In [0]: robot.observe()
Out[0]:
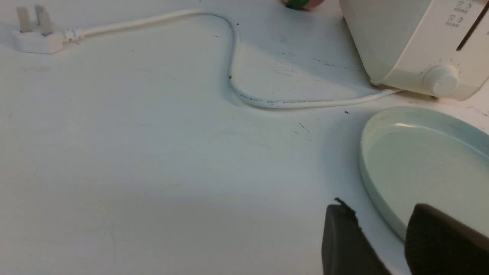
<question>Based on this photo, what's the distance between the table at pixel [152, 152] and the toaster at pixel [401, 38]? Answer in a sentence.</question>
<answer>It's about 26.7 centimetres.</answer>
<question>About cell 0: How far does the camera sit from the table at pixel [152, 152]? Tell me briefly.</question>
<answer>Looks like 24.0 centimetres.</answer>
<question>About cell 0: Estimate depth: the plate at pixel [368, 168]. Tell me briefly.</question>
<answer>Around 28.0 centimetres.</answer>
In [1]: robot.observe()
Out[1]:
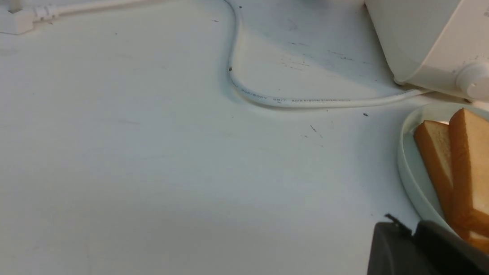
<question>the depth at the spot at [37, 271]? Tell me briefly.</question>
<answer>17.5 centimetres from the camera.</answer>
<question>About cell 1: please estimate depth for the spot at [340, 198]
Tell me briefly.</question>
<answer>26.5 centimetres from the camera.</answer>
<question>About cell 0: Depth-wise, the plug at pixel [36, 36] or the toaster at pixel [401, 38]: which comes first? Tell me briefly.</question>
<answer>Going with the plug.</answer>
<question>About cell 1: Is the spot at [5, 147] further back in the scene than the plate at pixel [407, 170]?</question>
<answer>no</answer>
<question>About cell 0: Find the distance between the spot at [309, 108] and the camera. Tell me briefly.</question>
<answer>Roughly 33.2 centimetres from the viewpoint.</answer>
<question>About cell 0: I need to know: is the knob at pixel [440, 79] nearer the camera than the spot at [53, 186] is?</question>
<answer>no</answer>
